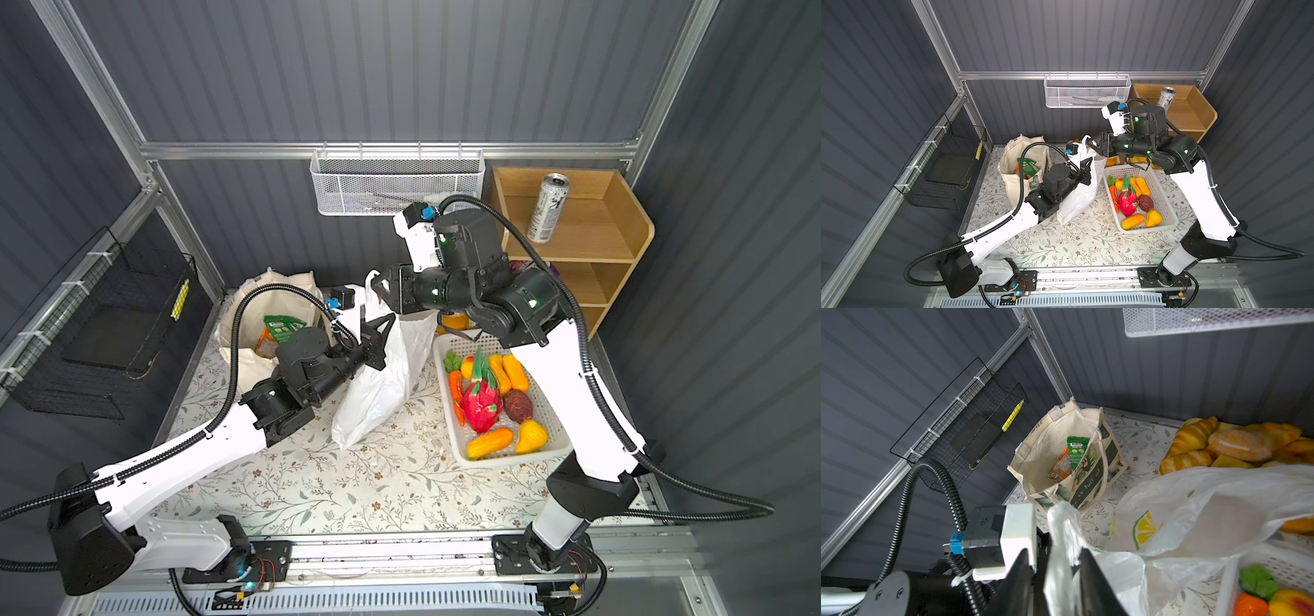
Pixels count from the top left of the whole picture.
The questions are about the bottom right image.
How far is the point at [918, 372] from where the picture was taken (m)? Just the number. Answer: 0.461
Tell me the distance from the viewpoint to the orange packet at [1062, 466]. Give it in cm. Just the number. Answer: 60.3
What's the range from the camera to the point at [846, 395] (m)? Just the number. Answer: 0.380
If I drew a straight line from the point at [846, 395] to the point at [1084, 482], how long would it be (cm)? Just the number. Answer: 61.1
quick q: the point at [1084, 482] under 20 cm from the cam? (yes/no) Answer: no
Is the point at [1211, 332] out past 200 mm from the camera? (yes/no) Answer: yes
